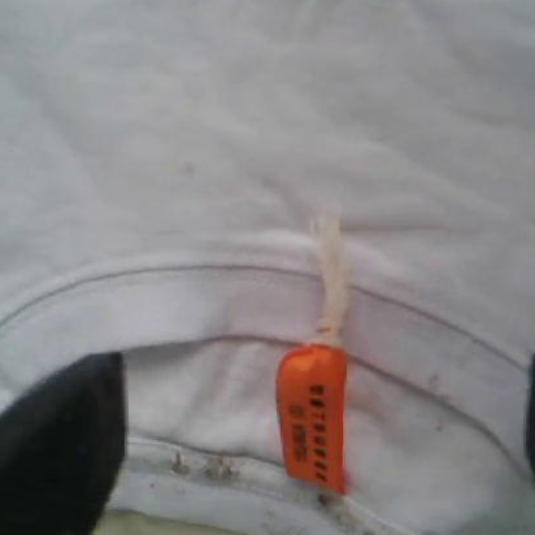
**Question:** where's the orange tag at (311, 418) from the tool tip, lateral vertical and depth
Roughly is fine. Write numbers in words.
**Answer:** zero centimetres left, one centimetre down and one centimetre forward

